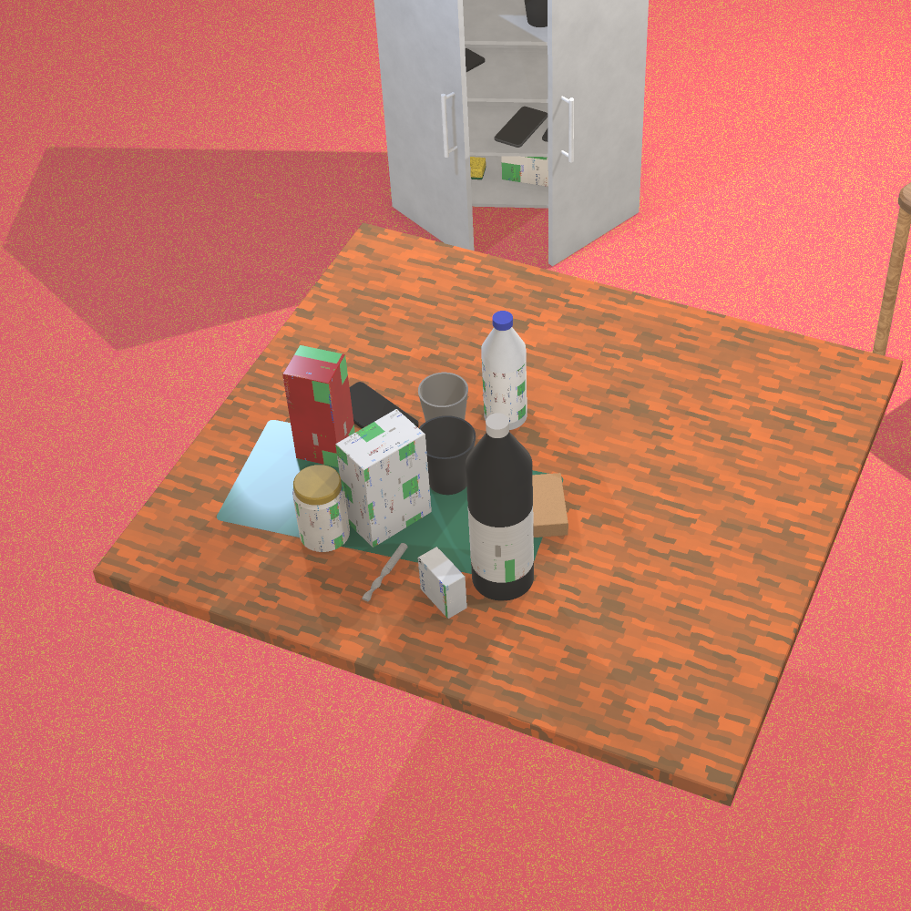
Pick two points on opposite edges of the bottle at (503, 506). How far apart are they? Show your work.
Physical size ~ 8.5 cm
Opposite edges: (468, 507), (532, 506)
Size in pixels = sqrt((532 - 468)**2 + (507 - 506)**2) = 64 px
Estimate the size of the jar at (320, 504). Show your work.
Physical size ~ 12.7 cm
Opposite edges: (314, 466), (328, 550)
Size in pixels = sqrt((328 - 314)**2 + (550 - 466)**2) = 85 px
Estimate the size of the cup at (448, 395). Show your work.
Physical size ~ 7.2 cm
Opposite edges: (419, 397), (466, 395)
Size in pixels = sqrt((466 - 419)**2 + (397 - 395)**2) = 47 px
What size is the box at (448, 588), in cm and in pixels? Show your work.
Physical size ~ 9.9 cm
Opposite edges: (419, 556), (466, 608)
Size in pixels = sqrt((466 - 419)**2 + (608 - 556)**2) = 70 px
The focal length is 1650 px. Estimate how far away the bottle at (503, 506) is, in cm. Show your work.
Distance = focal length * physical size / size in pixels = 1650 * 8.5 / 64 = 219.1 cm
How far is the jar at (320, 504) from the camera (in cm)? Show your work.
Distance = focal length * physical size / size in pixels = 1650 * 12.7 / 85 = 246.5 cm
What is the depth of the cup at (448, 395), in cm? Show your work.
Distance = focal length * physical size / size in pixels = 1650 * 7.2 / 47 = 252.8 cm
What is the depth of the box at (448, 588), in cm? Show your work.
Distance = focal length * physical size / size in pixels = 1650 * 9.9 / 70 = 233.4 cm
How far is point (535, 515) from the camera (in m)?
2.383
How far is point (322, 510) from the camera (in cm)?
231.6
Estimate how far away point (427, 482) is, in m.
2.383
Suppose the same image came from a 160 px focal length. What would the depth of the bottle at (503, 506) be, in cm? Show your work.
Distance = focal length * physical size / size in pixels = 160 * 8.5 / 64 = 21.2 cm
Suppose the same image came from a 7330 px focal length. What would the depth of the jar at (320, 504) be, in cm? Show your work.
Distance = focal length * physical size / size in pixels = 7330 * 12.7 / 85 = 1095.2 cm
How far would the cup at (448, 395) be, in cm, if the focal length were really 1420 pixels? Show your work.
Distance = focal length * physical size / size in pixels = 1420 * 7.2 / 47 = 217.5 cm
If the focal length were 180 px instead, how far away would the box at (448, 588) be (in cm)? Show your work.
Distance = focal length * physical size / size in pixels = 180 * 9.9 / 70 = 25.5 cm
